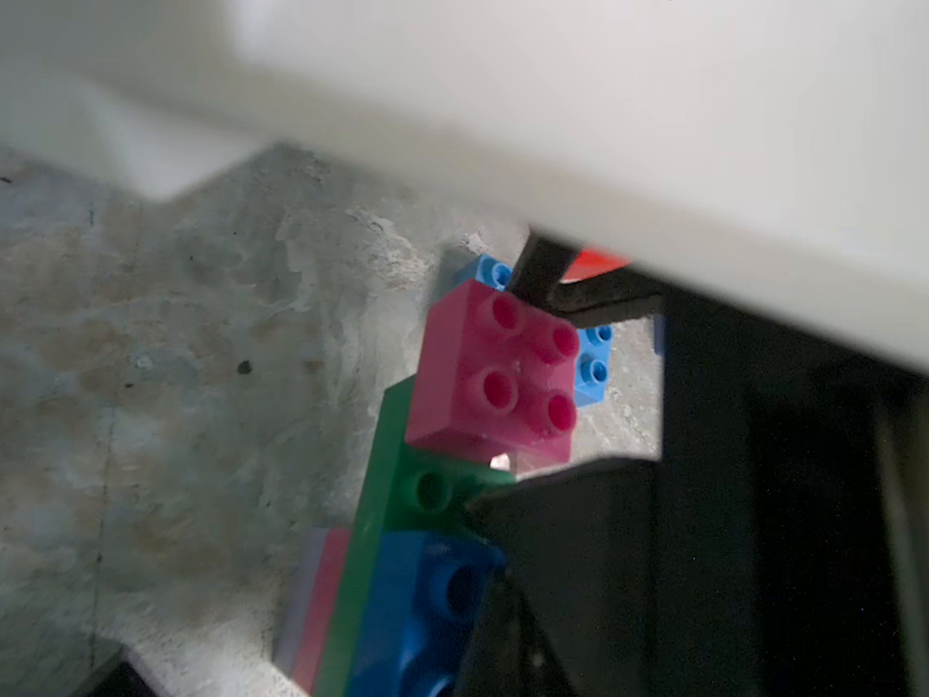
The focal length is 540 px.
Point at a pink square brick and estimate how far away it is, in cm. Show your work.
Pixel: (496, 358)
Opposite edges: (420, 361), (572, 389)
Span in pixels = sqrt((572 - 420)^2 + (389 - 361)^2) = 155 px
True span ≈ 3.2 cm
Distance = focal length * true span / span in pixels = 540 * 3.2 / 155 = 11.1 cm
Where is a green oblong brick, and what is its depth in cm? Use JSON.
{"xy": [416, 488], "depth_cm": 10.9}
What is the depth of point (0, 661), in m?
0.116
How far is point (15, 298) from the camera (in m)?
0.136
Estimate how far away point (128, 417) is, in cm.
14.1
